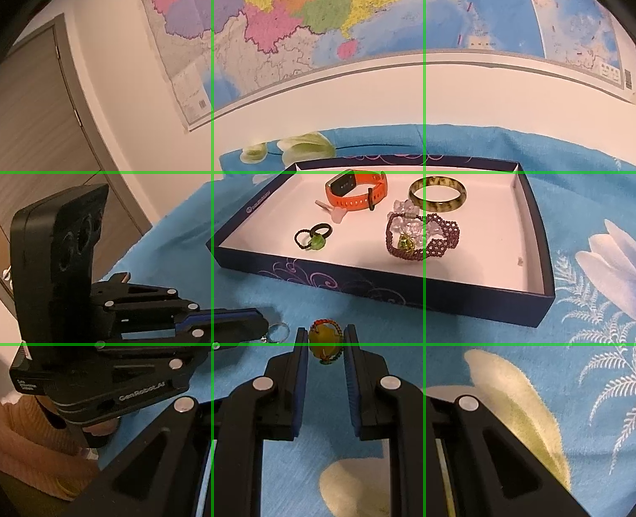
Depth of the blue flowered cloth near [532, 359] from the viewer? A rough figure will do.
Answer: approx. 4 inches
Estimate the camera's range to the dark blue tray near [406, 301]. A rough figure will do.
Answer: approx. 6 inches
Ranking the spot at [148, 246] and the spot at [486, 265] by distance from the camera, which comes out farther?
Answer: the spot at [148, 246]
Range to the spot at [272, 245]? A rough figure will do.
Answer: approx. 10 inches
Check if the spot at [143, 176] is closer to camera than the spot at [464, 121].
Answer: no
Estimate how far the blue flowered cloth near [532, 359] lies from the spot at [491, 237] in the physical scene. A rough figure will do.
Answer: approx. 4 inches
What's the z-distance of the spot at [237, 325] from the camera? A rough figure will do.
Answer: approx. 6 inches
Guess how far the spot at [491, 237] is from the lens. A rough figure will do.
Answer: approx. 7 inches
